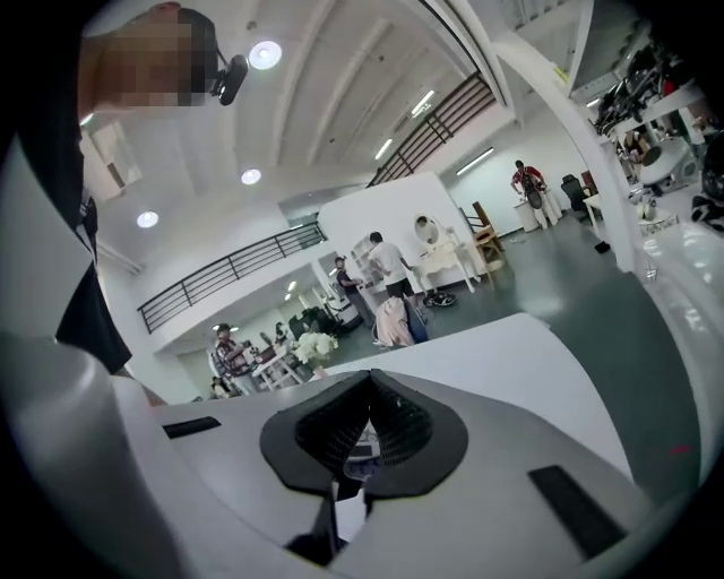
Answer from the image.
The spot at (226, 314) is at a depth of 415.6 cm.
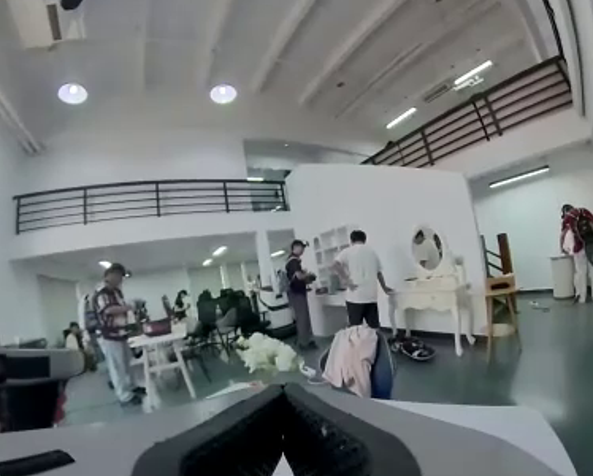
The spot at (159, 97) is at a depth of 501.8 cm.
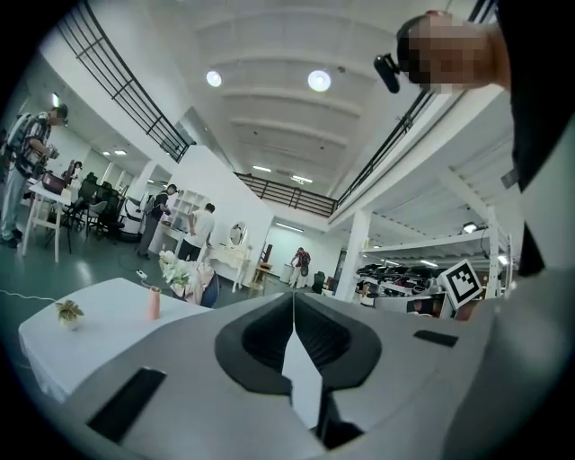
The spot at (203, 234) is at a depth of 241.9 cm.
